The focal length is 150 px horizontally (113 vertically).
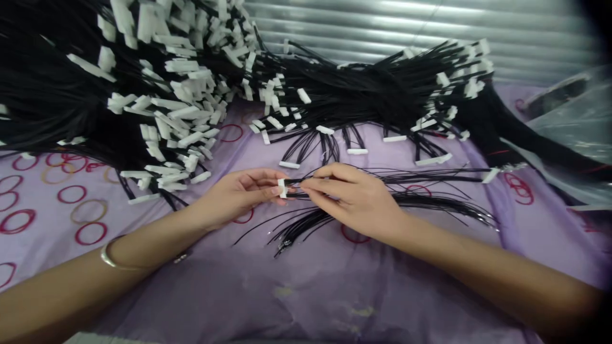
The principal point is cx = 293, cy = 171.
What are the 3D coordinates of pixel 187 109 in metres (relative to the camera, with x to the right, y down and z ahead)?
(-0.120, -0.093, 0.170)

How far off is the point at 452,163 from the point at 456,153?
0.03m

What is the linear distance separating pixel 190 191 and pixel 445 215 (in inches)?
14.68

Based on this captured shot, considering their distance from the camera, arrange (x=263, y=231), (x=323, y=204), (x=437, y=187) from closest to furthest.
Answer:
(x=323, y=204)
(x=263, y=231)
(x=437, y=187)

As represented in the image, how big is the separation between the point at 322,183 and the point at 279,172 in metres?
0.06

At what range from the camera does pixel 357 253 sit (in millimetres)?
193

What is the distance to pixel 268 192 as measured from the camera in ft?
0.59

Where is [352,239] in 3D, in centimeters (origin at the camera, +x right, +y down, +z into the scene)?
(7.8, 11.9, 20.0)

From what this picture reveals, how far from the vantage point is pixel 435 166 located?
0.25 m

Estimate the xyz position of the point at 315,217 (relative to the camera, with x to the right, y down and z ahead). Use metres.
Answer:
(0.029, 0.084, 0.210)

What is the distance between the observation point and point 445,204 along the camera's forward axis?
223 mm

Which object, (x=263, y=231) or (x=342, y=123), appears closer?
(x=263, y=231)

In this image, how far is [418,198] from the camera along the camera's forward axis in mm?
222

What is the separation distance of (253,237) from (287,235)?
0.148 feet

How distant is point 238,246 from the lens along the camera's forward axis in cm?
19.2

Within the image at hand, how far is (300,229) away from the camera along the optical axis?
202 millimetres

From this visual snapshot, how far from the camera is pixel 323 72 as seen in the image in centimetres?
26.9

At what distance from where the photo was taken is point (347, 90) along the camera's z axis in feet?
0.83

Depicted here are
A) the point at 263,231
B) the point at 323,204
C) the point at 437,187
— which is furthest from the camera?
the point at 437,187

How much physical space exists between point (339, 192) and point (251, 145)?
0.590 feet

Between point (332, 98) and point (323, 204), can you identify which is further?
point (332, 98)

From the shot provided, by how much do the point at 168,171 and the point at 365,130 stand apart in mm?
307
